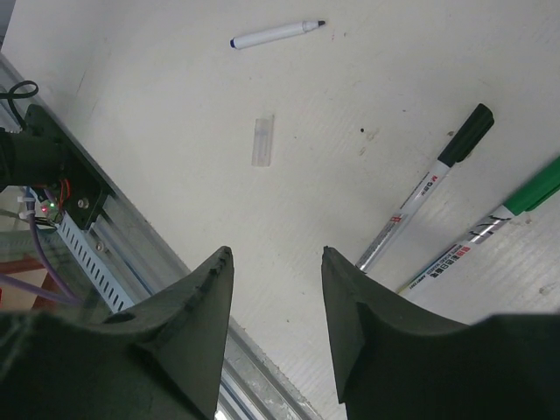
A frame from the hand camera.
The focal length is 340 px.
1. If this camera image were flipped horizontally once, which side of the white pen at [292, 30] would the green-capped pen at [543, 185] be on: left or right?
left
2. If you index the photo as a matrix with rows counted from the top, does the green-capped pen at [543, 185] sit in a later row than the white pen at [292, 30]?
yes
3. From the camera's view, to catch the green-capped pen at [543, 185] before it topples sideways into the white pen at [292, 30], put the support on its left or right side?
left
